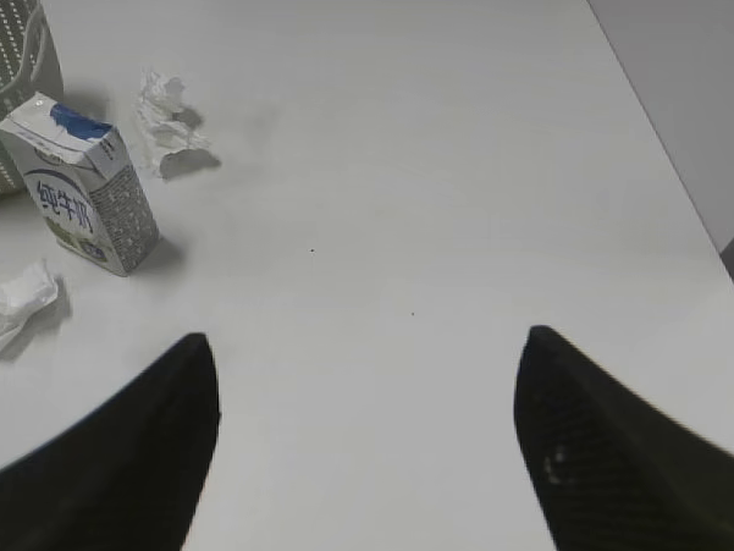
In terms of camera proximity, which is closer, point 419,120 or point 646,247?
point 646,247

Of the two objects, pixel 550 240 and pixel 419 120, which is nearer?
pixel 550 240

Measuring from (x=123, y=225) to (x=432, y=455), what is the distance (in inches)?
9.71

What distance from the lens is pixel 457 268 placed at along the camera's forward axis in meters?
0.42

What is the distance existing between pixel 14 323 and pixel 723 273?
0.47 m

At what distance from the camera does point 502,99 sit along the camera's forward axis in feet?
1.74

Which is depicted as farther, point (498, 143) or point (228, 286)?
point (498, 143)

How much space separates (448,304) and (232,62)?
1.108 feet

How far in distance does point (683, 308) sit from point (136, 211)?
1.210ft

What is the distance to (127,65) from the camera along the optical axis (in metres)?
0.58

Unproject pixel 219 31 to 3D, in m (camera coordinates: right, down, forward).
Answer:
(-0.150, -0.248, 0.607)

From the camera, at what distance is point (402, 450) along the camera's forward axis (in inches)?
13.74

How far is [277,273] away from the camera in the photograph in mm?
429

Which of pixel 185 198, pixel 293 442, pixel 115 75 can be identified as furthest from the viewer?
pixel 115 75

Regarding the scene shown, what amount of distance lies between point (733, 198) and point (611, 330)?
0.438ft

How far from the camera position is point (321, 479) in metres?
0.34

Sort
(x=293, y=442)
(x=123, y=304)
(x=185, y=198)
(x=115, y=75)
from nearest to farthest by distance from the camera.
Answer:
(x=293, y=442) < (x=123, y=304) < (x=185, y=198) < (x=115, y=75)

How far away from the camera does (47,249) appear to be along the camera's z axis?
1.493ft

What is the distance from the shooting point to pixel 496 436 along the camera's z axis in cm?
34.9

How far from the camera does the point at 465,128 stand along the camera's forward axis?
509mm

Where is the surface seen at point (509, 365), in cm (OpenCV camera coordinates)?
(8.9, 5.6, 37.4)

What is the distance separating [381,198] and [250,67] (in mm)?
213

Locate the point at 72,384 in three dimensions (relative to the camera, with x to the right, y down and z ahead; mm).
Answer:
(-186, 69, 389)
